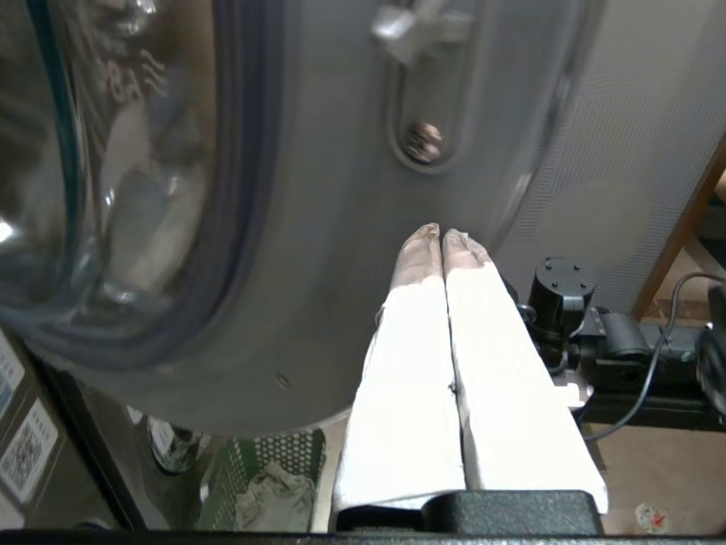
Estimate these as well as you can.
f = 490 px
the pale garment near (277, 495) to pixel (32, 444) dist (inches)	38
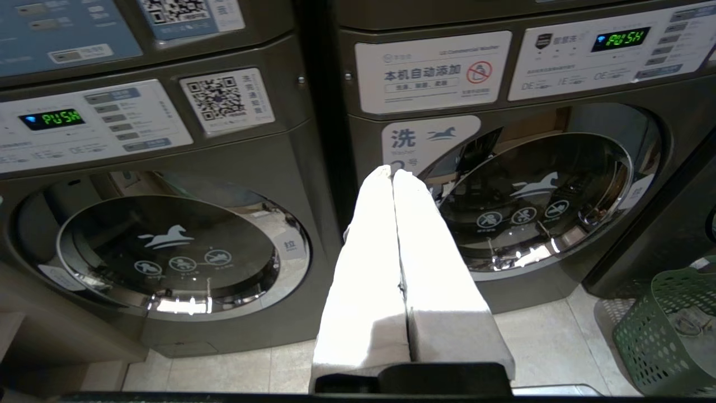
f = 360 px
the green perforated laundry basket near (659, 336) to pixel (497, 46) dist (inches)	36
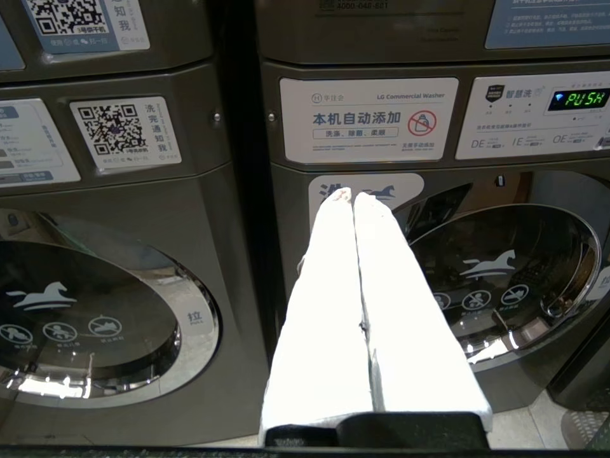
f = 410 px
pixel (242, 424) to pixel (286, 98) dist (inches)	35
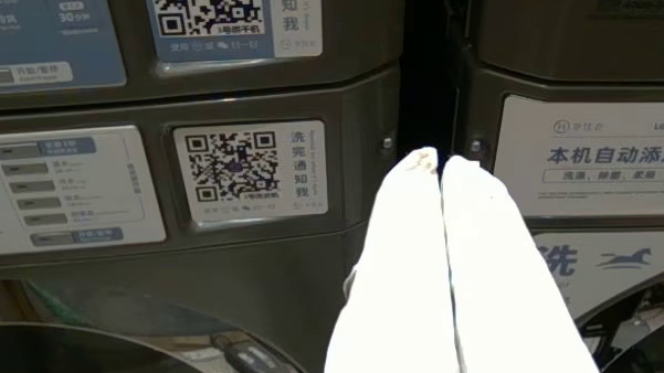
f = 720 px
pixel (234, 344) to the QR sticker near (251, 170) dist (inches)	8
